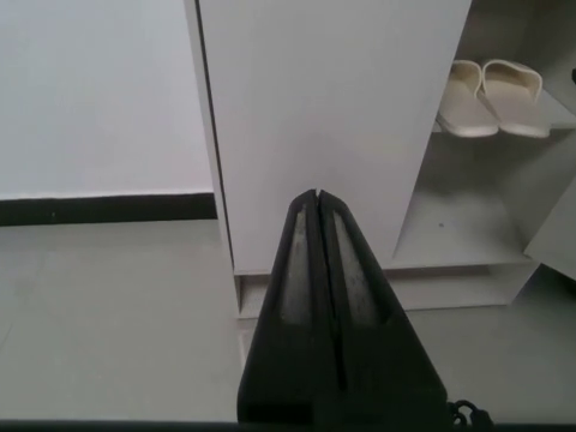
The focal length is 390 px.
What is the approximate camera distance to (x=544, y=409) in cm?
59.5

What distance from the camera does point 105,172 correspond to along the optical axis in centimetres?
75.1

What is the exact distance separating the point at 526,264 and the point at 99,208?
0.785 meters

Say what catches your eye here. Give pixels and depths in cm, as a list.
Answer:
- bottom board (467, 228): 65.8 cm
- floor (59, 324): 67.0 cm

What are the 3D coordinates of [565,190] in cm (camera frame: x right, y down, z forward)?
(36.4, -3.4, 52.1)

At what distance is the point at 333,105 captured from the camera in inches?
15.53

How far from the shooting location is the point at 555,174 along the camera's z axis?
1.846ft

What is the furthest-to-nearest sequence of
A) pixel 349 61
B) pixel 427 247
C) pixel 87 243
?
pixel 87 243, pixel 427 247, pixel 349 61

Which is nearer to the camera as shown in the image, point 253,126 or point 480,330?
point 253,126

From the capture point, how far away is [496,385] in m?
0.615

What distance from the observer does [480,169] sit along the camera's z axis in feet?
2.472

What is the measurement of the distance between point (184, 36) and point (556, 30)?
53.3 cm

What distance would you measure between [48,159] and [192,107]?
0.967 feet

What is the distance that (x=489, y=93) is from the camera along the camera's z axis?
1.765 feet

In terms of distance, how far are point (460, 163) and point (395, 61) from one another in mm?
455

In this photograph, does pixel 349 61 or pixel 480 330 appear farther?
pixel 480 330

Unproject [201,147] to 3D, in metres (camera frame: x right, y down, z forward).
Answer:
(-0.160, -0.126, 0.725)

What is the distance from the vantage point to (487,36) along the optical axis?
632 millimetres
